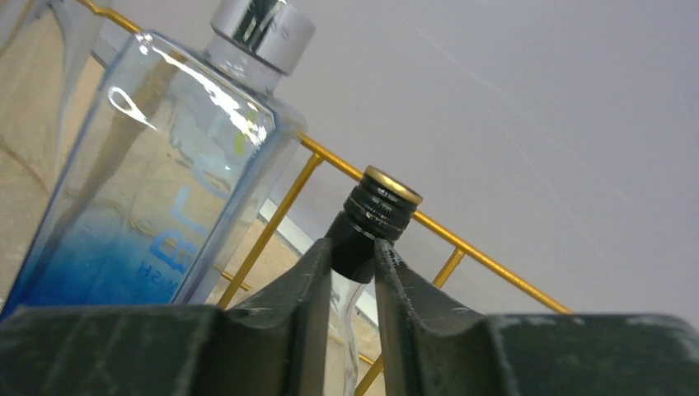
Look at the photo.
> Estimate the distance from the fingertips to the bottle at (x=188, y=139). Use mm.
78
